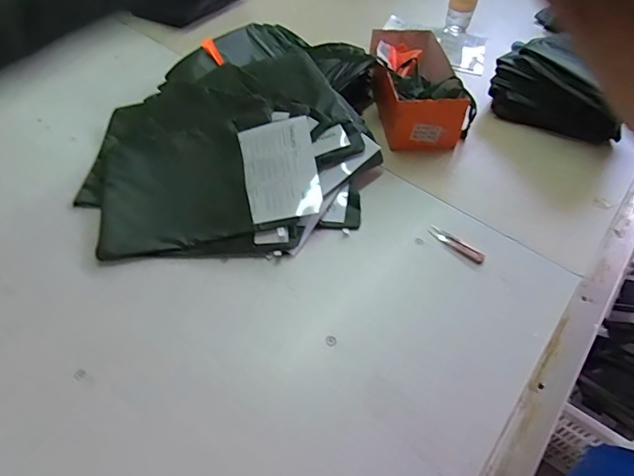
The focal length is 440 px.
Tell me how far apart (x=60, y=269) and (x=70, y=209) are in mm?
124

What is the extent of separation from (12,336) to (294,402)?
40.9 cm

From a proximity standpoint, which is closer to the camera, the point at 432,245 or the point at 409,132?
the point at 432,245

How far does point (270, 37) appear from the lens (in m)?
1.099

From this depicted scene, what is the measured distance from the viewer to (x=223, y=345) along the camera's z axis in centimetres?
62.9

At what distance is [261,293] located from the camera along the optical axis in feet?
2.238

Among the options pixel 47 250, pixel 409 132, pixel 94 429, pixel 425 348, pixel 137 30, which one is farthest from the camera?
pixel 137 30

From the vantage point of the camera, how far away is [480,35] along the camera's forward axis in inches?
54.38

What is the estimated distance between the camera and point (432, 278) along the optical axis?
726mm

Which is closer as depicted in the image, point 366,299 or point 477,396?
point 477,396

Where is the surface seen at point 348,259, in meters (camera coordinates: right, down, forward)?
(0.053, 0.035, 0.744)

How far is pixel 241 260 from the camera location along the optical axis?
2.360 ft

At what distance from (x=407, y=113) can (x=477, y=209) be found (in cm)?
27.0

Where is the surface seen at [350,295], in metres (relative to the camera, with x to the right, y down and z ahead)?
(0.054, 0.089, 0.700)

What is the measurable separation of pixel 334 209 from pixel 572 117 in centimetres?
63.8

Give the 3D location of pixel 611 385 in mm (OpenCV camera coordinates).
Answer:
(920, 460, 1361)

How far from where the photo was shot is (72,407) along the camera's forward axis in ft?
1.896

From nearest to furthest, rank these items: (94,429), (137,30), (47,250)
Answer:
(94,429), (47,250), (137,30)

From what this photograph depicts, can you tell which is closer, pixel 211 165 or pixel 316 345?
pixel 316 345

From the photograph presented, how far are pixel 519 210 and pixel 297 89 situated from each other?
1.749 feet

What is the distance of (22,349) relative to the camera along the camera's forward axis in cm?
63.5

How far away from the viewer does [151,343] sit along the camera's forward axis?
24.71 inches

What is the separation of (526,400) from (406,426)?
0.560 feet
